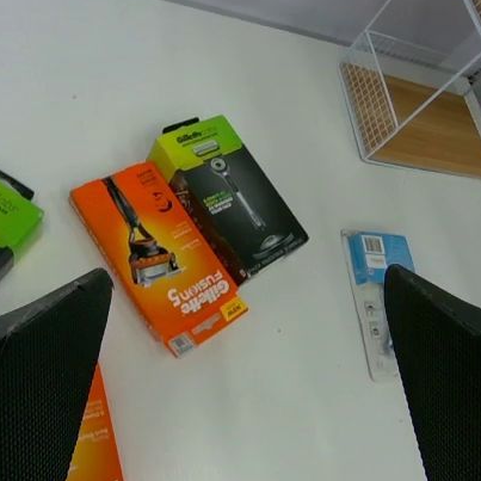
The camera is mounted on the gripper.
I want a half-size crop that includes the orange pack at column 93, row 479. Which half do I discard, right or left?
Right
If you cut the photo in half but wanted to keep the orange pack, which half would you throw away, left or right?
Right
